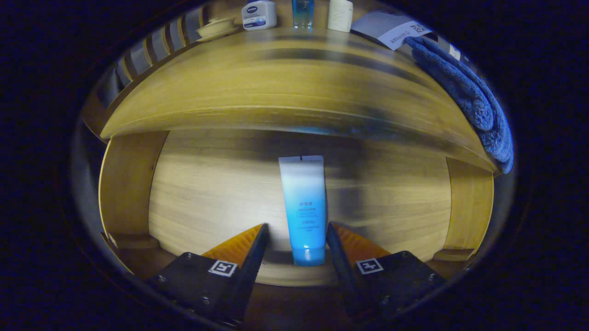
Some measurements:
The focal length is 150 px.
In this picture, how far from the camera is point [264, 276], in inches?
Approx. 5.1 in
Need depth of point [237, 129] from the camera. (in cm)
Approx. 18.2 cm
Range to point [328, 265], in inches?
Approx. 5.3 in
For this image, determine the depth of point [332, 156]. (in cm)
Approx. 17.1 cm
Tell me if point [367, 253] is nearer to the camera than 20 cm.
Yes
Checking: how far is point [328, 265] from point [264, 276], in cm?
Approx. 7.6 cm
